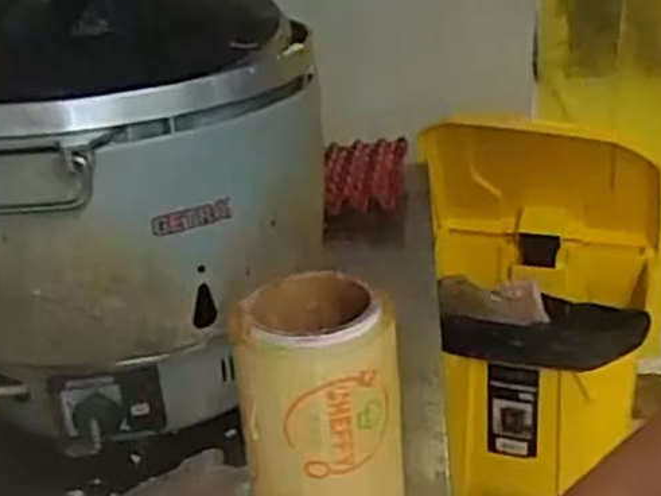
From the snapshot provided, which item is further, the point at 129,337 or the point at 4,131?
the point at 129,337

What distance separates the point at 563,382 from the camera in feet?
4.895

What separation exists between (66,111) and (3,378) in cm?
33.4

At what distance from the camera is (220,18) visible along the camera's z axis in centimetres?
94.9

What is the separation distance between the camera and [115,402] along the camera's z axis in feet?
2.654

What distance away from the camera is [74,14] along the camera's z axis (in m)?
0.904

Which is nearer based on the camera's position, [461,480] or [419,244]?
[419,244]

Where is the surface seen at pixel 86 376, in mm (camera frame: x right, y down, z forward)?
(-232, 122, 807)

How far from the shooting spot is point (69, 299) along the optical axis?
2.435ft

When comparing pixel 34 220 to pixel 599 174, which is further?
pixel 599 174

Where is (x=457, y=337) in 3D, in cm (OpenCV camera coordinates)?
(21.8, 15.4, 146.6)

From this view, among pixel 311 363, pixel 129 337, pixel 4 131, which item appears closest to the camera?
pixel 311 363

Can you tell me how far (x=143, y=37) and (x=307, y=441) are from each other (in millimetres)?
572

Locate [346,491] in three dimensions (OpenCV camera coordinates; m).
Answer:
(0.010, 0.153, 0.533)

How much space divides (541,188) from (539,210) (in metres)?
0.065

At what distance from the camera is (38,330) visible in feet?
2.486

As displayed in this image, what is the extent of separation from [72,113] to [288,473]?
33.8 centimetres

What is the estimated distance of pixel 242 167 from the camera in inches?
30.44

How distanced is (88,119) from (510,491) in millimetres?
1233

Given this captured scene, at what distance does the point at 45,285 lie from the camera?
730 millimetres

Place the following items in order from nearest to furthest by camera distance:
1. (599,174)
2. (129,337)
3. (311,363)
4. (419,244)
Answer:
1. (311,363)
2. (129,337)
3. (419,244)
4. (599,174)

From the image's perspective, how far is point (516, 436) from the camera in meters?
1.572

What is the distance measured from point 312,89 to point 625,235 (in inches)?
39.90
